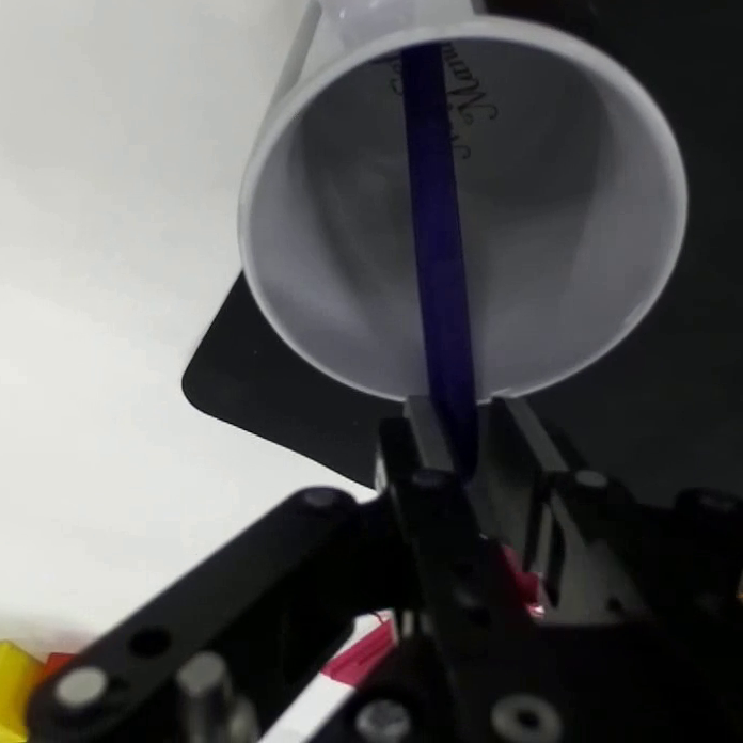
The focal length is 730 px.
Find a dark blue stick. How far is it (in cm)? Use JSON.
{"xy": [441, 266], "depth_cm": 16.7}
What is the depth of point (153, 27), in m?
0.222
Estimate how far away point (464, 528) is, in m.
0.105
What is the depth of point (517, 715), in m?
0.071
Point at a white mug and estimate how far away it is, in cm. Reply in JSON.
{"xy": [569, 168], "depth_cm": 20.3}
